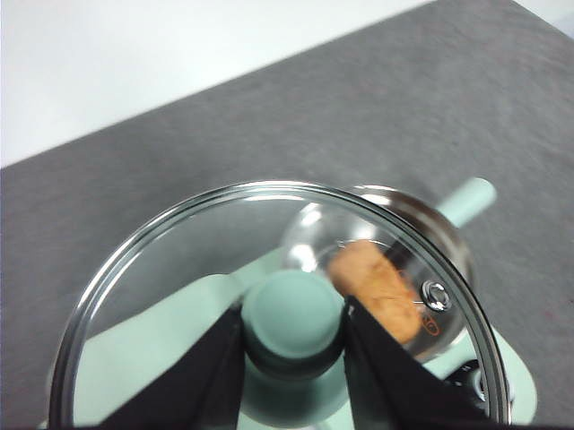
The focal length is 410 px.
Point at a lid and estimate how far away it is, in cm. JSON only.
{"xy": [156, 279], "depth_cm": 16.7}
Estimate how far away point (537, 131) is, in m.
0.603
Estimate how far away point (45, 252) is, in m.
0.469
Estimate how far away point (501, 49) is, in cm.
70.1
